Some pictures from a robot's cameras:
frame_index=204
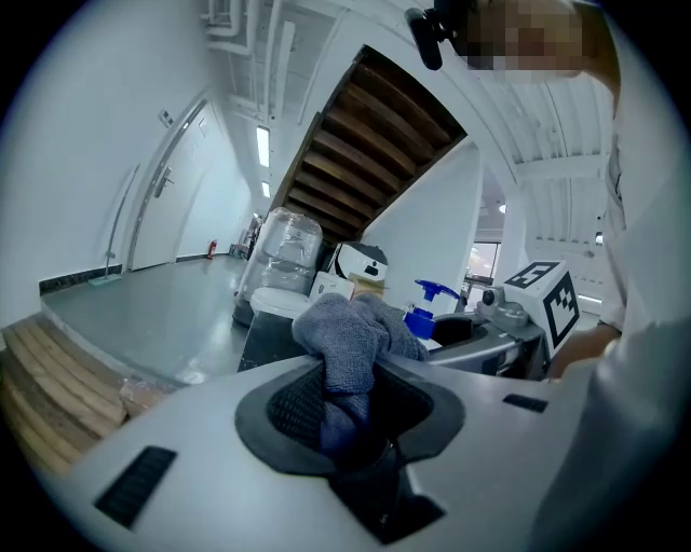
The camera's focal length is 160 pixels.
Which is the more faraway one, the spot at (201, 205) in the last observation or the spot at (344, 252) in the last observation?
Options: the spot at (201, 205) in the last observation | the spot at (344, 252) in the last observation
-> the spot at (201, 205) in the last observation
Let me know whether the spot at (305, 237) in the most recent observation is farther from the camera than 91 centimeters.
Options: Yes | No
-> Yes
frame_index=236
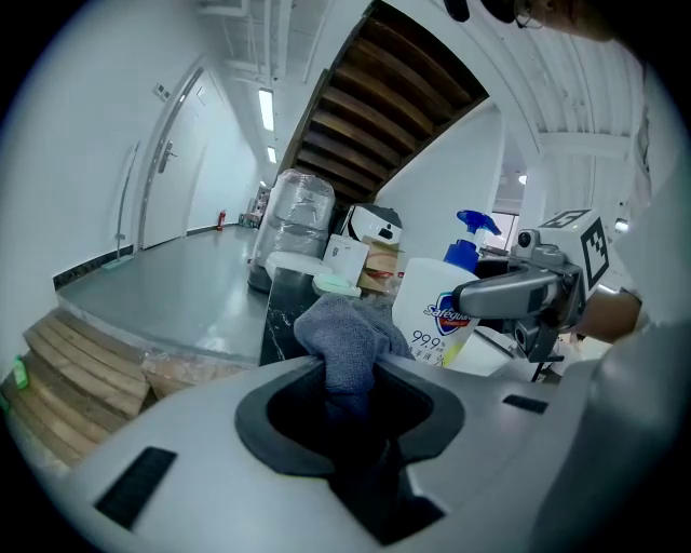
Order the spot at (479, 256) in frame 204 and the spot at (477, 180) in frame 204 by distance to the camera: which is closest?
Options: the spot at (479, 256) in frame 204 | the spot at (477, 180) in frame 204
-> the spot at (477, 180) in frame 204
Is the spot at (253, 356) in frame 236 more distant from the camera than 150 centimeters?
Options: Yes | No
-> No
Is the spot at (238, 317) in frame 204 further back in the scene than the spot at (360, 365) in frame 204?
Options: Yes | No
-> Yes
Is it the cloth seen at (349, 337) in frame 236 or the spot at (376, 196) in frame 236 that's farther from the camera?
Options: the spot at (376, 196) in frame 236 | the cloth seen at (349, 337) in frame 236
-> the spot at (376, 196) in frame 236
